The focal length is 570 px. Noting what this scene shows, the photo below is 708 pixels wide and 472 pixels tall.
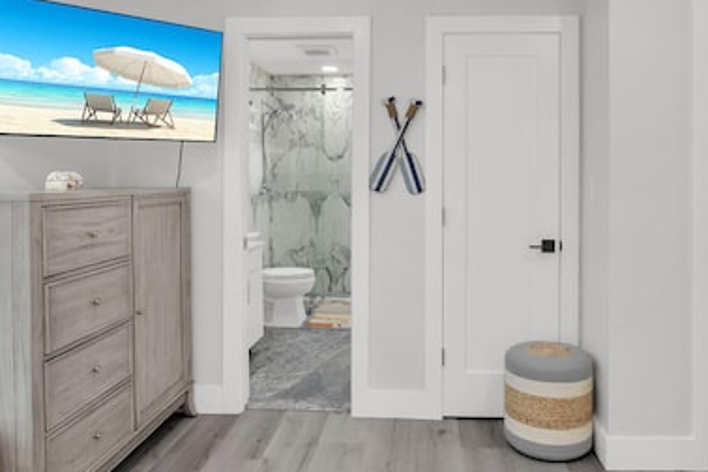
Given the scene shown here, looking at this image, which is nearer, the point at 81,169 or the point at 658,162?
the point at 658,162

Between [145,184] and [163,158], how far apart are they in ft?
0.58

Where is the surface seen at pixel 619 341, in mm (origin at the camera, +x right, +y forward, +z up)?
(1194, 2500, -468)

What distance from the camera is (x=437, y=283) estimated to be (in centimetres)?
301

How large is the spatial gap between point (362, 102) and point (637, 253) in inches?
61.0

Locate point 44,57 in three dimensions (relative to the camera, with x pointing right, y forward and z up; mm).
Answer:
(-1268, 2385, 747)

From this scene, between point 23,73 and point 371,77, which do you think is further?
point 371,77

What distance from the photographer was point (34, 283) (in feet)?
6.44

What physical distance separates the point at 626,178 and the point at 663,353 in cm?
79

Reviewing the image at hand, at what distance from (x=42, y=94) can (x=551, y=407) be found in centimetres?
258

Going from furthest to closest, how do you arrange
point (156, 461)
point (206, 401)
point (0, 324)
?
point (206, 401)
point (156, 461)
point (0, 324)

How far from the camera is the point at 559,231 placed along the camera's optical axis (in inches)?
114

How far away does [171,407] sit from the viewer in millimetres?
2997

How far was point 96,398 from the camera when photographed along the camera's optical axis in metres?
2.35

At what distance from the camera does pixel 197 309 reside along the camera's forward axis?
10.6ft

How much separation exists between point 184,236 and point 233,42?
1.08 metres

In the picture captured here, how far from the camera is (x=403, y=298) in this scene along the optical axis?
3.06 meters

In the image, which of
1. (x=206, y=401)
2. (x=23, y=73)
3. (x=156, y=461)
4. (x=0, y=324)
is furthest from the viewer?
(x=206, y=401)

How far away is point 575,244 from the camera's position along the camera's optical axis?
2.88 meters

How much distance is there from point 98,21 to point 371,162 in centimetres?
142

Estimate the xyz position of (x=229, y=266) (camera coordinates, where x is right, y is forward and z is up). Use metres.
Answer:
(-0.66, 3.15, -0.15)

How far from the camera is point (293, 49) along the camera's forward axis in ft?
14.4

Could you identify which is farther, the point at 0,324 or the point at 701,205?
the point at 701,205
